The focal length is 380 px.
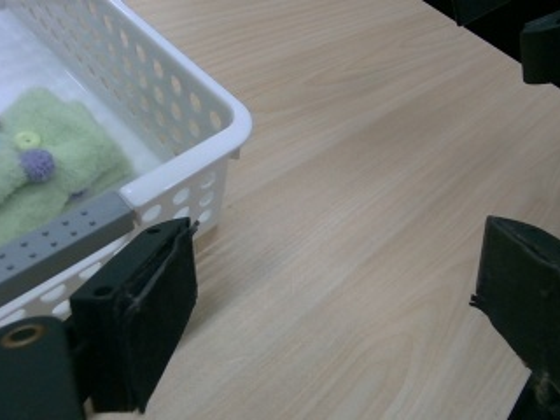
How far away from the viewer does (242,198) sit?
24.0 centimetres

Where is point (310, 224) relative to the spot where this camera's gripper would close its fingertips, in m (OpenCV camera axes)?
(0.001, 0.003, 0.126)

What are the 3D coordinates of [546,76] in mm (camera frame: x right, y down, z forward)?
(100, -50, 134)

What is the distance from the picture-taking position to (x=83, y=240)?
12.2 centimetres

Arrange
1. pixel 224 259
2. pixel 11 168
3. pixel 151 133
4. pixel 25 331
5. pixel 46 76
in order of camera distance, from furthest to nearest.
pixel 46 76 → pixel 151 133 → pixel 224 259 → pixel 11 168 → pixel 25 331

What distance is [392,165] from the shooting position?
0.936 ft

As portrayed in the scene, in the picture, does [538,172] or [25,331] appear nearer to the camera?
[25,331]

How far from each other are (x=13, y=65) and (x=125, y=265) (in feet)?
0.903

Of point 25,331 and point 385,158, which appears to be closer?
point 25,331

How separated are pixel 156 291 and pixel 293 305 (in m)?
0.136

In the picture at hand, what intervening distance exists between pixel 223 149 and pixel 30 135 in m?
0.112

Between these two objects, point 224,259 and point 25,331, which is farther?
point 224,259

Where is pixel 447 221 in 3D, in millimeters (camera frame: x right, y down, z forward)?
(119, 8, 261)

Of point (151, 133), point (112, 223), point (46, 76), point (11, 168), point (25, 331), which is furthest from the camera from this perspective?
point (46, 76)

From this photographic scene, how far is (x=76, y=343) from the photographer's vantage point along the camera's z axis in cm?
6.6

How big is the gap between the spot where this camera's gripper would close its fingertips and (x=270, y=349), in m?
0.101

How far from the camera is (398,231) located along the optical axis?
9.73 inches

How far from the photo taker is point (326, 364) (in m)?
0.187

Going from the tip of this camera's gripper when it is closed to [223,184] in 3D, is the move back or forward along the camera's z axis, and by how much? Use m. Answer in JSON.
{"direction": "forward", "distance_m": 0.082}

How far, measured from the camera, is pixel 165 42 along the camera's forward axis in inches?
7.32

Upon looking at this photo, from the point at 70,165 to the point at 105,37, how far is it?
80 millimetres

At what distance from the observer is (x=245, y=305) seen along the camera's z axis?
199mm

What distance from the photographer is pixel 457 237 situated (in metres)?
0.254

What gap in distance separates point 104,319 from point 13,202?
0.143 m

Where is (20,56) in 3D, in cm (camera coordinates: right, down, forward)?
(-18.4, -10.9, 28.1)

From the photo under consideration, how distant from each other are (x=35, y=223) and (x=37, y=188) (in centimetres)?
1.6

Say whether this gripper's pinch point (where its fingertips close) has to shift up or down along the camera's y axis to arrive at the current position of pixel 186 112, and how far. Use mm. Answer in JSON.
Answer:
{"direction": "up", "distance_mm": 55}
